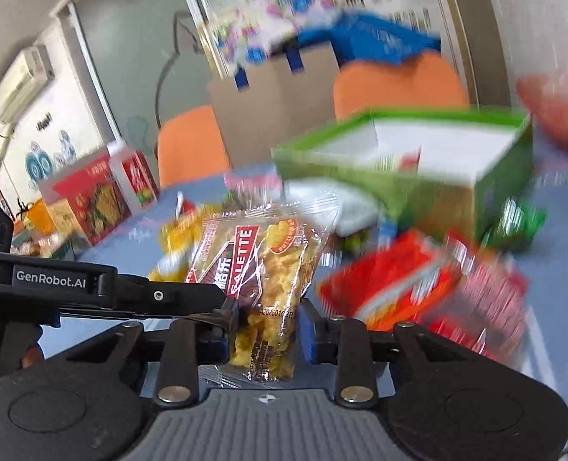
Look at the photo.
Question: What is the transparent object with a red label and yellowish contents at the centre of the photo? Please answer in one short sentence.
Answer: It is a clear plastic packet of what looks like a snack.

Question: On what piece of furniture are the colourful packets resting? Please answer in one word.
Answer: Table

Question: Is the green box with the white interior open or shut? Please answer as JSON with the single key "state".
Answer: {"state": "open"}

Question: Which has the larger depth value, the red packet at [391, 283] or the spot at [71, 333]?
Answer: The spot at [71, 333]

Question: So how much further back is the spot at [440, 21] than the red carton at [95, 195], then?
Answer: 24.7 cm

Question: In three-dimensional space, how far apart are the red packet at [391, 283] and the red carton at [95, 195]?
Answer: 54.8 cm

